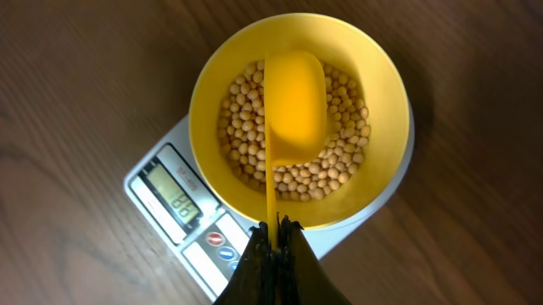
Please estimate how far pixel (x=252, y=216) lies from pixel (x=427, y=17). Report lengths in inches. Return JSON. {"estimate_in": 8}
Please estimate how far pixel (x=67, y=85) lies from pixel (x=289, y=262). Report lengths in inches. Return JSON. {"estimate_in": 11}
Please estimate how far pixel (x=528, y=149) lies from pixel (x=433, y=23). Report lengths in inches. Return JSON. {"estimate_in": 5}
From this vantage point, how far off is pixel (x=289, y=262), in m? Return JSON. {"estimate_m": 0.07}
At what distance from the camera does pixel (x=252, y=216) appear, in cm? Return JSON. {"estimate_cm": 15}
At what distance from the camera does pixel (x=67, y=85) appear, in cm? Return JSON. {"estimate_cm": 26}
